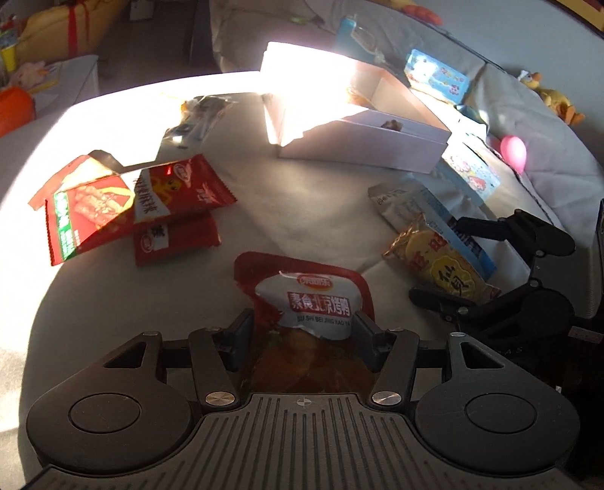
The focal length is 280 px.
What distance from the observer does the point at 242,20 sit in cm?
106.0

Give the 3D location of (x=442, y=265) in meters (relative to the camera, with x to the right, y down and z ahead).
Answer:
(0.111, 0.013, 0.204)

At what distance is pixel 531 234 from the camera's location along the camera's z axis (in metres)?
0.197

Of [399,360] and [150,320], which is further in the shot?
[150,320]

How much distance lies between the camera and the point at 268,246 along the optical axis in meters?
0.200

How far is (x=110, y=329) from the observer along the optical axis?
0.432 feet

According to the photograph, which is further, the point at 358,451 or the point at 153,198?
the point at 153,198

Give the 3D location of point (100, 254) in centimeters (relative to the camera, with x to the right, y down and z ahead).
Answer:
(-13.6, 0.3, 15.5)

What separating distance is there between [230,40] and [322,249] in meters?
1.526

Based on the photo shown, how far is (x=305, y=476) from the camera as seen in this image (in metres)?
0.037

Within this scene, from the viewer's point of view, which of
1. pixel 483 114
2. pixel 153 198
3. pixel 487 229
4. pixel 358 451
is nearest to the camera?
pixel 358 451

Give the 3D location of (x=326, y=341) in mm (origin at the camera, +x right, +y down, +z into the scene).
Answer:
(13, 51, 150)

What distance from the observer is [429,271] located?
20.6 cm

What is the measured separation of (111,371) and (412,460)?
78 mm

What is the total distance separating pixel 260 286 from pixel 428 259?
13.2 centimetres

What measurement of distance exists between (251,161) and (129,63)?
207.0 centimetres

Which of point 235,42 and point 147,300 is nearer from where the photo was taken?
point 147,300

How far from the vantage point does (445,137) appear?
0.284m

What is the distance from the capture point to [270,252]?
19.7 centimetres

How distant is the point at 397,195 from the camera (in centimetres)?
25.7

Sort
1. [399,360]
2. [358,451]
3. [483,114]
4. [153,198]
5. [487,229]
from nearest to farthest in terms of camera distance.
[358,451] < [399,360] < [153,198] < [487,229] < [483,114]

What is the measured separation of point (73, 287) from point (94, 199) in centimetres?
6.2

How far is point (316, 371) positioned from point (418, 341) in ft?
0.203
